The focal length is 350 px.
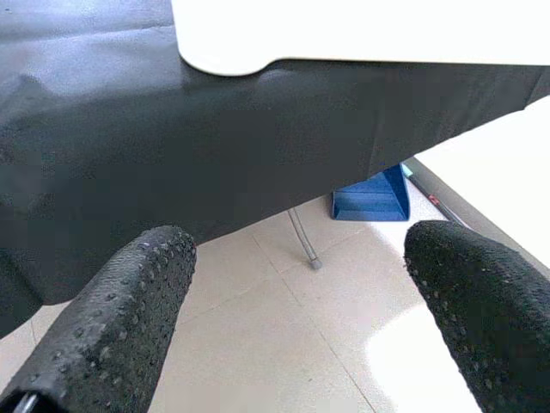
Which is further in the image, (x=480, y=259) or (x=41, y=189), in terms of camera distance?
(x=41, y=189)

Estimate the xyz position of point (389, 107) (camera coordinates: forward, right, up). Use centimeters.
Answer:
(28.9, 9.3, 8.1)

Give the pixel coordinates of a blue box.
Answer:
[375,194]

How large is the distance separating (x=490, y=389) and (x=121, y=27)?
274 millimetres

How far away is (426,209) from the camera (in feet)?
3.71

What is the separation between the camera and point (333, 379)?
782 millimetres

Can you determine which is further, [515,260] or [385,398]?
[385,398]

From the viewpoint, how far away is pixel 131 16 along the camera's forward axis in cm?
24.9

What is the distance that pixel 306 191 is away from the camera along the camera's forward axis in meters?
0.31

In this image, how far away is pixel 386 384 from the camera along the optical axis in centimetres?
79.0

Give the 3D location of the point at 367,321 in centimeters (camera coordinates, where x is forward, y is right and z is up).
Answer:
(87.9, 22.5, -28.9)

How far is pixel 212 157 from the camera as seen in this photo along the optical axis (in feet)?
0.77

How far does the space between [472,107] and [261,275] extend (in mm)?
682

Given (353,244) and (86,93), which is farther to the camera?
(353,244)

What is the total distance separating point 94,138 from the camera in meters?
0.19

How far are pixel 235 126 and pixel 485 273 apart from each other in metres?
0.19

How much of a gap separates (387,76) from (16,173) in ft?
0.80

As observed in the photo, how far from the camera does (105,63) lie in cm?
20.9
